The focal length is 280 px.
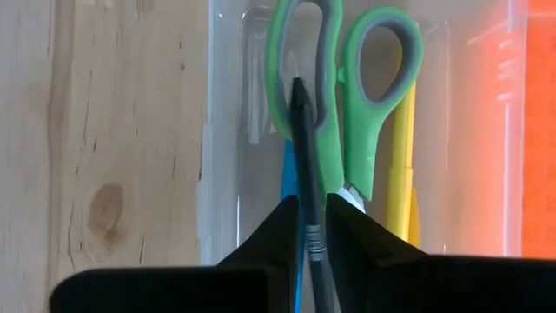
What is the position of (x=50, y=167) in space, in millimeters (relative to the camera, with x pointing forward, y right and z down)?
(146, -122, 6)

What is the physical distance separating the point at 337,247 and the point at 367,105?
0.237 ft

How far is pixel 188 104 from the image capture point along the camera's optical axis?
148 mm

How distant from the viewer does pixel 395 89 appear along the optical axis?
133 millimetres

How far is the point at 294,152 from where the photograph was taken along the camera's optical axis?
0.12 m

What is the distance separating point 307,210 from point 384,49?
8.7 centimetres

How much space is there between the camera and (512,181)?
0.488 feet

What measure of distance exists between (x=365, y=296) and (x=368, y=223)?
0.063 ft

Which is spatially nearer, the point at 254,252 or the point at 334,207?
the point at 254,252

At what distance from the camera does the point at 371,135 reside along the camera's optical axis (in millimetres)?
130

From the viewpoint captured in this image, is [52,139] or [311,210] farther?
[52,139]

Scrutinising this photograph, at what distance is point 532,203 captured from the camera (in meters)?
0.15

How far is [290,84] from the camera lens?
0.448 ft

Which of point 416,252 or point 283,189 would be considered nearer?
point 416,252

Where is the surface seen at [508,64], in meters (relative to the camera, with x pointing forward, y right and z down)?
(0.149, 0.121, -0.049)

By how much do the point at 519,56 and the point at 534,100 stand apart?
0.99 inches

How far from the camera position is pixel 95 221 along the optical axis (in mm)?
147
